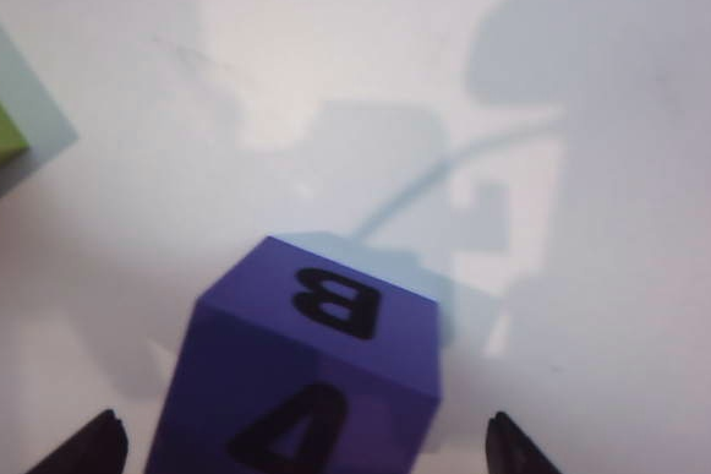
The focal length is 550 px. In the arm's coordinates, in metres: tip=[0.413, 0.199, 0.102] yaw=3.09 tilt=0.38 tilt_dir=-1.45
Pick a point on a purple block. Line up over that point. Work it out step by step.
Purple block: pixel (301, 402)
Where the gripper would land: (316, 404)
Gap right in the image ~ -0.003 m
Gap up in the image ~ 0.001 m
Image right, in the arm's axes = (cos(yaw), sin(yaw)) = (cos(3.09), sin(3.09)) = (-0.999, 0.052)
Image up, in the arm's axes = (-sin(yaw), cos(yaw)) = (-0.052, -0.999)
Move = gap right * image right + gap up * image up = -0.003 * (-0.999, 0.052) + 0.001 * (-0.052, -0.999) = (0.003, -0.001) m
Target = tip + move = (0.413, 0.199) + (0.003, -0.001) = (0.416, 0.198) m
Length of the move = sqrt(0.003**2 + (-0.001)**2) = 0.003 m
Lined up before the move (within 0.02 m)? 0.003 < 0.02, so yes
